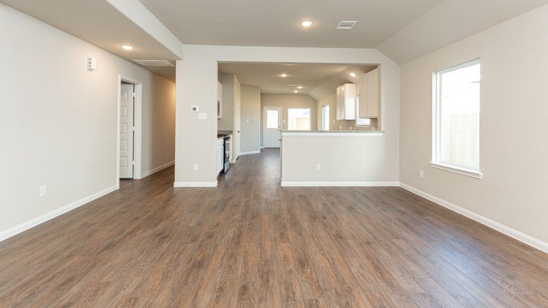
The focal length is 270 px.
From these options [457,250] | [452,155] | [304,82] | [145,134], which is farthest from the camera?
[304,82]

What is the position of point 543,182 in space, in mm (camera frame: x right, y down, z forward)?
(2412, 255, 2406)

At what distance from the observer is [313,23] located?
12.1ft

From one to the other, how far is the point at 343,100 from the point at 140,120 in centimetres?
488

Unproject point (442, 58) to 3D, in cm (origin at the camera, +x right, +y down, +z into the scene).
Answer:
(233, -132, 371)

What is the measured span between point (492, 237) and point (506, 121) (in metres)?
1.19

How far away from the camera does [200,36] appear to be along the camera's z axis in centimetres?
428

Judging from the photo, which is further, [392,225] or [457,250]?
[392,225]

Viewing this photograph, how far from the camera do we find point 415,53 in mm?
4219

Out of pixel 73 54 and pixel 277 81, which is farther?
pixel 277 81

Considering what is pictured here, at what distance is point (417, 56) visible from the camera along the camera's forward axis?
4.27 m

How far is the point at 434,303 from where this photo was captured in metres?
1.60

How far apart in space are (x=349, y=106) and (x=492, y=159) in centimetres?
421

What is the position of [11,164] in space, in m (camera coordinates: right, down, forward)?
(-2.58, 0.10, 2.64)

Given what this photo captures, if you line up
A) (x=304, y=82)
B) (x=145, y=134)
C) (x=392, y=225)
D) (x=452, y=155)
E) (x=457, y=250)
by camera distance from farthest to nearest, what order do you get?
(x=304, y=82) → (x=145, y=134) → (x=452, y=155) → (x=392, y=225) → (x=457, y=250)

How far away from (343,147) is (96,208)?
4020 mm

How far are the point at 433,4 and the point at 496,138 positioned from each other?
1673 mm

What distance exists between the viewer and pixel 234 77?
7.87 metres

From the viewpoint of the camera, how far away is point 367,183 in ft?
16.6

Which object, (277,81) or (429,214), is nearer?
(429,214)

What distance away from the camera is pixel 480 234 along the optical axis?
2.71 m

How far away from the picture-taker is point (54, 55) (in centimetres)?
315

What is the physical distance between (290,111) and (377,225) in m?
9.63
